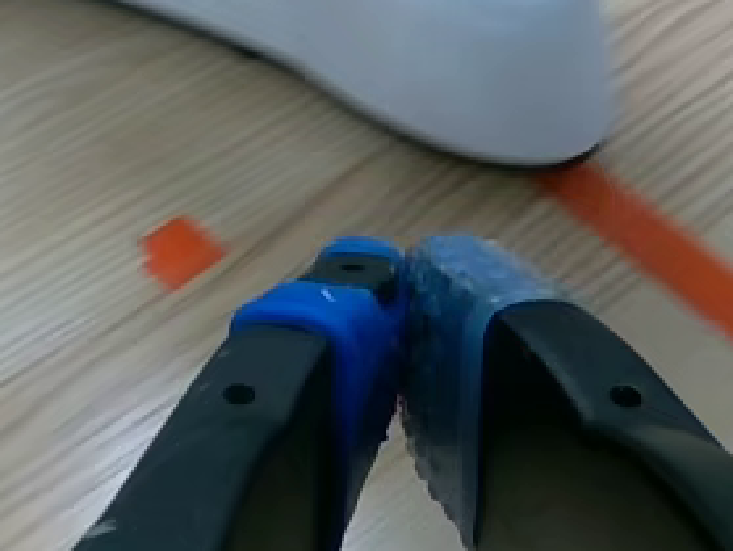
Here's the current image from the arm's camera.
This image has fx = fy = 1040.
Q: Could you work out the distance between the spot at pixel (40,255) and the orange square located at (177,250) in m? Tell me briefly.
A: Best guess: 0.036 m.
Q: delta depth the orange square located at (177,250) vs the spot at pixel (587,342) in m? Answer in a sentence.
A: The orange square located at (177,250) is 0.171 m farther back.
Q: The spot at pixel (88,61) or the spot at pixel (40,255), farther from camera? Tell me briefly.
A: The spot at pixel (88,61), by depth.
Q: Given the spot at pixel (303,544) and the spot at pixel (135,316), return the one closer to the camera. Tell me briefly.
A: Should be the spot at pixel (303,544).
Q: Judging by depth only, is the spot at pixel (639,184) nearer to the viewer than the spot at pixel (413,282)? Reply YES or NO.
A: NO
